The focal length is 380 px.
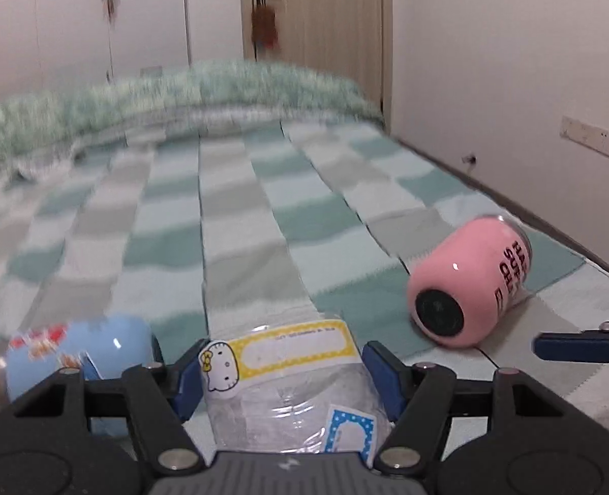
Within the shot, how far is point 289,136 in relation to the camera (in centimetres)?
82.1

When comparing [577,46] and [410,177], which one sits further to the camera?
[577,46]

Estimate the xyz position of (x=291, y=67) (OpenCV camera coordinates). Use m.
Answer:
(-0.038, -0.566, 1.108)

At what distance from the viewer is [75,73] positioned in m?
1.640

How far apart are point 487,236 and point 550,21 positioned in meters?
1.411

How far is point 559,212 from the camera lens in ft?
4.218

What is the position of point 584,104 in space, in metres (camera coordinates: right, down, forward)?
(1.026, -0.527, 1.038)

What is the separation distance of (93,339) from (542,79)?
164.6 cm

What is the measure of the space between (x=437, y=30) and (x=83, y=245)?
1999 millimetres

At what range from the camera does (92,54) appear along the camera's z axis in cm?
162.5

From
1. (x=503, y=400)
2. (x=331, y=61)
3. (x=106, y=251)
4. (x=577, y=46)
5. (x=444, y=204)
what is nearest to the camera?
(x=503, y=400)

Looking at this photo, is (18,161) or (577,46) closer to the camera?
(18,161)

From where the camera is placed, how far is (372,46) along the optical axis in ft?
6.820

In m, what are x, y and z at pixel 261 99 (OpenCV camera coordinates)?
(-0.109, -0.378, 0.920)

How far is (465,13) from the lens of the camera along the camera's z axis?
58.24 inches

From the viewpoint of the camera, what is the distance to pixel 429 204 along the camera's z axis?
493 mm

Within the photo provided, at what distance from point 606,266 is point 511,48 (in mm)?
972

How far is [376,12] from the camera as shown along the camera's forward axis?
6.484 ft

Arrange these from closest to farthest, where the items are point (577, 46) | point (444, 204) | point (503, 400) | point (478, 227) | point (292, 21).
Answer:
point (503, 400) < point (478, 227) < point (444, 204) < point (577, 46) < point (292, 21)

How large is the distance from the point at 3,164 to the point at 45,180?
238mm

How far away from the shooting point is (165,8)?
1.643 meters

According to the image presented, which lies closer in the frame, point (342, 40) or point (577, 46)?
point (577, 46)
